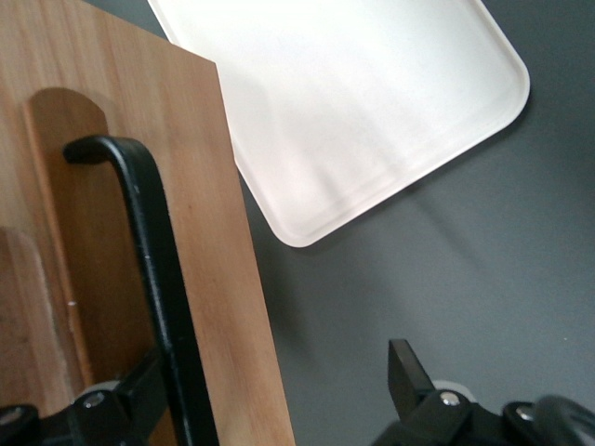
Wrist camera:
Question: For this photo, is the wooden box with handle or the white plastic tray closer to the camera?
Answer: The wooden box with handle.

